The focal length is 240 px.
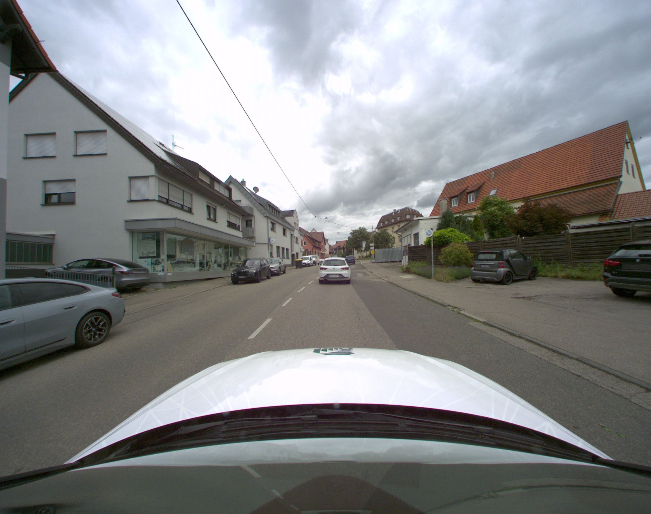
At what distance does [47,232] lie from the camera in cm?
1380

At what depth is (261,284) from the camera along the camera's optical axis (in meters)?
14.2

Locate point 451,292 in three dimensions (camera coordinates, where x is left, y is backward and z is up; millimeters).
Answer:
(-4548, -9096, -1352)

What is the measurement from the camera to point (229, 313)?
6.86 meters

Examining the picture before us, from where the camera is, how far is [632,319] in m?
4.97

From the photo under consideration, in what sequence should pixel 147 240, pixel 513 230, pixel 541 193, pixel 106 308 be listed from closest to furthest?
pixel 106 308, pixel 513 230, pixel 147 240, pixel 541 193

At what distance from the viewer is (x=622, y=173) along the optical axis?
21706mm

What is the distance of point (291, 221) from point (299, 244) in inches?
210

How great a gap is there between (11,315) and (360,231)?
78176 millimetres

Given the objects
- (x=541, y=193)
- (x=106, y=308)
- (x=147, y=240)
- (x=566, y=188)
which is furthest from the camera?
(x=541, y=193)

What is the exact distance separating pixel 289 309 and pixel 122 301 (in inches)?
154

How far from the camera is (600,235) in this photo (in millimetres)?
10256

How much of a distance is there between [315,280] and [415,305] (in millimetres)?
8201

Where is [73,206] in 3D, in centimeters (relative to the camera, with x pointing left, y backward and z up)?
(1460, -1389, 275)

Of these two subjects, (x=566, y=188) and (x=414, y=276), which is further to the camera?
(x=566, y=188)

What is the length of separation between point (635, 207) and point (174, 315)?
29155mm

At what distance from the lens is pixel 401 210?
256 ft

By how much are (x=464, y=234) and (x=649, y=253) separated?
13.7 m

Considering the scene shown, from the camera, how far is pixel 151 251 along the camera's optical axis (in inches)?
566

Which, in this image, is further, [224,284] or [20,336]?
[224,284]

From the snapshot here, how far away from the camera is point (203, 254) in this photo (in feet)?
65.7

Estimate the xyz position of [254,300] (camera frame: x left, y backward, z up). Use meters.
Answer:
(2.80, -8.99, -1.63)

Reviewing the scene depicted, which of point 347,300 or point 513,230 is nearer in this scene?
point 347,300
